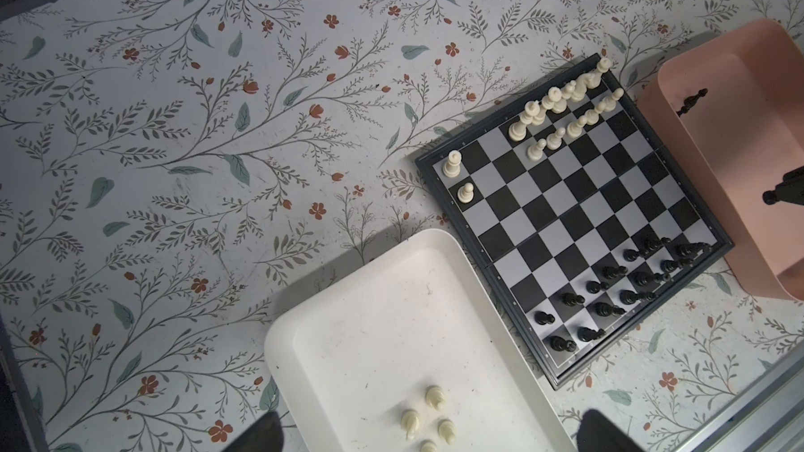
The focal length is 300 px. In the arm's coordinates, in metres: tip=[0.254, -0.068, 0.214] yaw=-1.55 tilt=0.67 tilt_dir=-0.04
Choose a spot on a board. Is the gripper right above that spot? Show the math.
Board: at (553, 217)
Spot straight below the gripper: (417, 358)
Offset right in the picture ≈ 0.138 m
Offset up in the picture ≈ 0.129 m
Picture right, in the arm's axes = (cos(yaw), sin(yaw)) = (cos(-1.55), sin(-1.55)) = (0.021, -1.000)
Picture up, in the arm's axes = (-sin(yaw), cos(yaw)) = (1.000, 0.021)
Move = offset right × picture right + offset up × picture up = 0.138 × (0.021, -1.000) + 0.129 × (1.000, 0.021) = (0.132, -0.135) m
Target = tip + move = (0.254, -0.068) + (0.132, -0.135) = (0.386, -0.203) m
Distance to move = √(0.132² + (-0.135)²) = 0.189 m
Lined up (within 0.02 m)? 0.189 ≥ 0.02, so no
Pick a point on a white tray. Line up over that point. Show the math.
White tray: at (404, 327)
Spot straight below the gripper: (417, 358)
Offset right in the picture ≈ -0.012 m
Offset up in the picture ≈ 0.027 m
Picture right, in the arm's axes = (cos(yaw), sin(yaw)) = (cos(-1.55), sin(-1.55)) = (0.021, -1.000)
Picture up, in the arm's axes = (-sin(yaw), cos(yaw)) = (1.000, 0.021)
Move = offset right × picture right + offset up × picture up = -0.012 × (0.021, -1.000) + 0.027 × (1.000, 0.021) = (0.027, 0.013) m
Target = tip + move = (0.254, -0.068) + (0.027, 0.013) = (0.281, -0.055) m
Distance to move = √(0.027² + 0.013²) = 0.030 m
Already lined up (within 0.02 m)? 0.030 ≥ 0.02, so no
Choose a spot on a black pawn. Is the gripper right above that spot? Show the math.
Black pawn: at (544, 317)
Spot straight below the gripper: (417, 358)
Offset right in the picture ≈ 0.116 m
Offset up in the picture ≈ 0.035 m
Picture right, in the arm's axes = (cos(yaw), sin(yaw)) = (cos(-1.55), sin(-1.55)) = (0.021, -1.000)
Picture up, in the arm's axes = (-sin(yaw), cos(yaw)) = (1.000, 0.021)
Move = offset right × picture right + offset up × picture up = 0.116 × (0.021, -1.000) + 0.035 × (1.000, 0.021) = (0.037, -0.115) m
Target = tip + move = (0.254, -0.068) + (0.037, -0.115) = (0.291, -0.183) m
Distance to move = √(0.037² + (-0.115)²) = 0.121 m
Lined up (within 0.02 m)? 0.121 ≥ 0.02, so no
